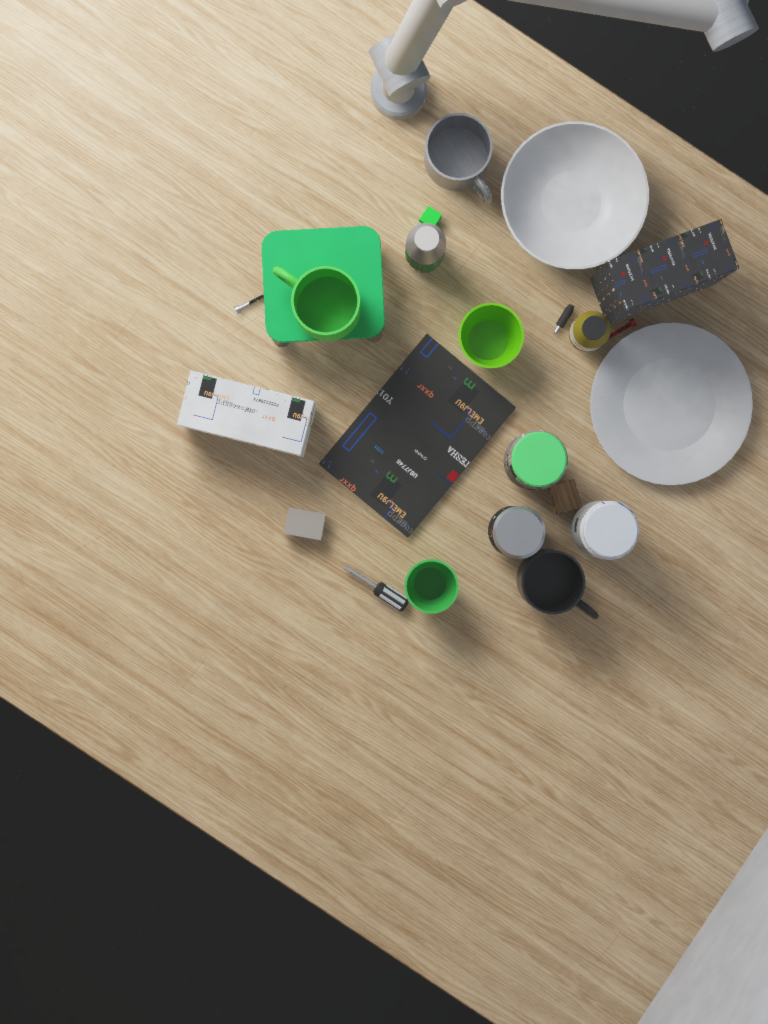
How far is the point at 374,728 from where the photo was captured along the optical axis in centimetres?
264.1

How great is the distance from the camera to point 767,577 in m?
2.64

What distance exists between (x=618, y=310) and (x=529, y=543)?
0.31 metres

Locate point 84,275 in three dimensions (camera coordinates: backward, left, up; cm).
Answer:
(-263.8, 39.1, 30.9)

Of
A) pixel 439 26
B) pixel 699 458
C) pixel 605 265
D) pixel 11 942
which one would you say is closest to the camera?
pixel 439 26

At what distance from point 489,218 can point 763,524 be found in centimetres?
53.7

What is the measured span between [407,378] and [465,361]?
0.08 m

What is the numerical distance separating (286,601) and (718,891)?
680mm

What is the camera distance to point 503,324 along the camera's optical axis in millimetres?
2625

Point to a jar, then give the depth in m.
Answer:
[605,529], 2.497 m

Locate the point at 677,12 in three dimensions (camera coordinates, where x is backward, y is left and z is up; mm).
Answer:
(-2190, -318, 541)

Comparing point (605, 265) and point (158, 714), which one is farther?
point (158, 714)

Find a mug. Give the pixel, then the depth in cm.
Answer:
(323,301), 252.6 cm

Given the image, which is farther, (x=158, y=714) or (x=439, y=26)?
(x=158, y=714)

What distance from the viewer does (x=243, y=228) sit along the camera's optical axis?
2638 millimetres

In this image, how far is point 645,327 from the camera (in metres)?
2.62

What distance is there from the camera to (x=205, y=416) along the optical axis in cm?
254.3

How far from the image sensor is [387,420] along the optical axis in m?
2.63

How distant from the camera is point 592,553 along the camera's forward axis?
8.255 feet
